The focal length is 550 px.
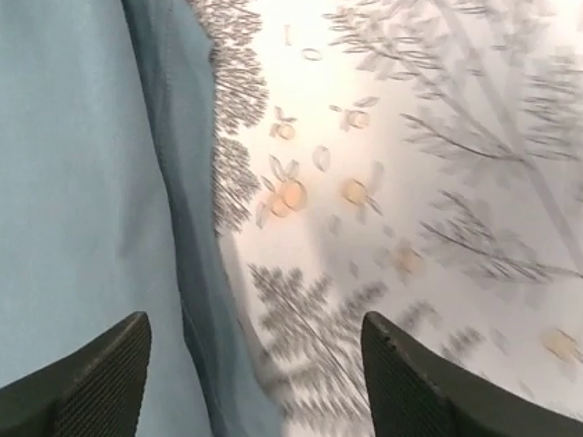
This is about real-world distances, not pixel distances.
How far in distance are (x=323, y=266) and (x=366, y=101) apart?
63 mm

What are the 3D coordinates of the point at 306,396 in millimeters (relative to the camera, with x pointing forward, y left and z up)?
(220, -6, -73)

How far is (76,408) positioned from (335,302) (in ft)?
0.444

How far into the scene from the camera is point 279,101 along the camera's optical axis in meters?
0.213

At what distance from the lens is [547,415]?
0.262 feet

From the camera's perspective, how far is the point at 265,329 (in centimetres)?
22.3

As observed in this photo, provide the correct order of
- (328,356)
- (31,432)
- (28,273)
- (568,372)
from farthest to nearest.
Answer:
1. (28,273)
2. (328,356)
3. (568,372)
4. (31,432)

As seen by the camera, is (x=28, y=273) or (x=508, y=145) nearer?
(x=508, y=145)

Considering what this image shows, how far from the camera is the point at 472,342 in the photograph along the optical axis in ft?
0.644

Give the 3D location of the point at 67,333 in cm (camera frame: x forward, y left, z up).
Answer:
(23.2, 9.9, -5.1)

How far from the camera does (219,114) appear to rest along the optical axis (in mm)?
222

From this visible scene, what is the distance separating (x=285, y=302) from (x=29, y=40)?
0.486ft

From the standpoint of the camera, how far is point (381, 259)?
0.672 feet

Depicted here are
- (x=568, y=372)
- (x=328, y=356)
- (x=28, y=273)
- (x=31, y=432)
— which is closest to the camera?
(x=31, y=432)

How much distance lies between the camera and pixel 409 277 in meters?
0.202

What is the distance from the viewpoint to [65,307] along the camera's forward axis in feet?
0.758

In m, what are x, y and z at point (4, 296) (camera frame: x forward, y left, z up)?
(0.241, 0.132, -0.036)

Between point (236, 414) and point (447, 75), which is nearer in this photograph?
point (447, 75)

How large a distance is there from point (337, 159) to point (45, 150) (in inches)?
4.76

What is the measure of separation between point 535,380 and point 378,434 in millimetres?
89

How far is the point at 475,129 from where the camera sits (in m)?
0.190

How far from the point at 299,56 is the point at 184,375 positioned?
0.425ft
